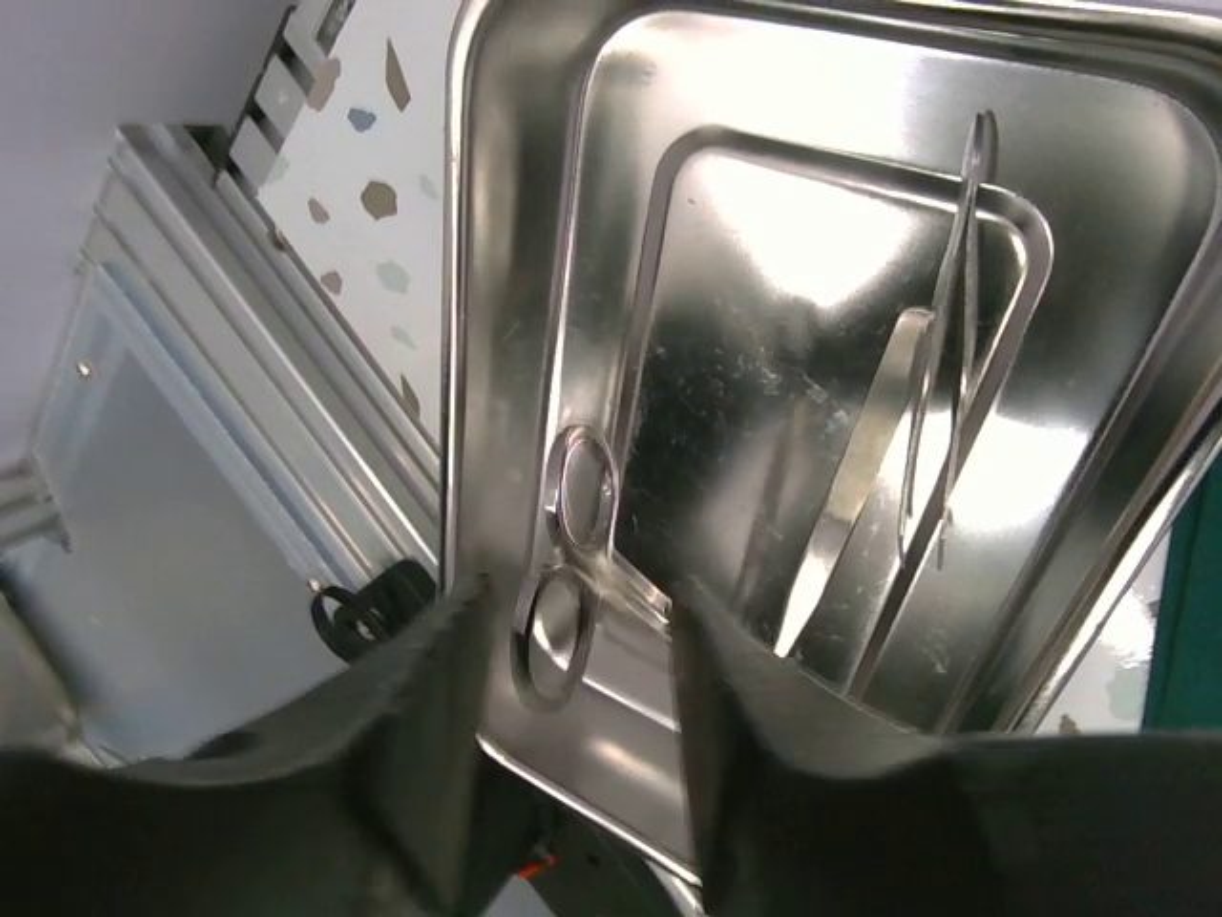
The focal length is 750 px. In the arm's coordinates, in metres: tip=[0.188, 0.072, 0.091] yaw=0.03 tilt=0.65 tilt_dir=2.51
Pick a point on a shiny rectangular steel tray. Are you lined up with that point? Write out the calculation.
Shiny rectangular steel tray: at (701, 199)
Where the gripper would land if lowered straight down: (737, 442)
Gap right in the picture ≈ -0.015 m
Gap up in the picture ≈ 0.064 m
Picture right, in the arm's axes = (cos(yaw), sin(yaw)) = (cos(0.03), sin(0.03)) = (1.000, 0.030)
Picture up, in the arm's axes = (-sin(yaw), cos(yaw)) = (-0.030, 1.000)
Move = gap right × picture right + gap up × picture up = -0.015 × (1.000, 0.030) + 0.064 × (-0.030, 1.000) = (-0.017, 0.064) m
Goal = tip + move = (0.188, 0.072) + (-0.017, 0.064) = (0.171, 0.136) m
Distance to move = √((-0.017)² + 0.064²) = 0.066 m
Lined up (within 0.02 m)? 0.066 ≥ 0.02, so no
